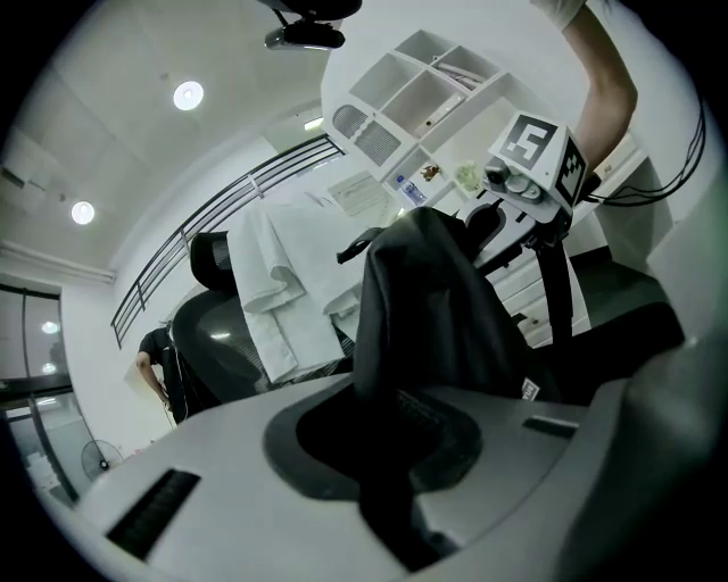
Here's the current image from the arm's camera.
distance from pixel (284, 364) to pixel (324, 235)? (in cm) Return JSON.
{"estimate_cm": 21.0}
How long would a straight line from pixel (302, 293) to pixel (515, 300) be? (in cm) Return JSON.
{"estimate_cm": 60.4}
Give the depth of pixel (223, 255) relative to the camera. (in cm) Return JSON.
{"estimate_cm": 27.0}
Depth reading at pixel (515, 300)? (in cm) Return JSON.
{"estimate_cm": 44.0}
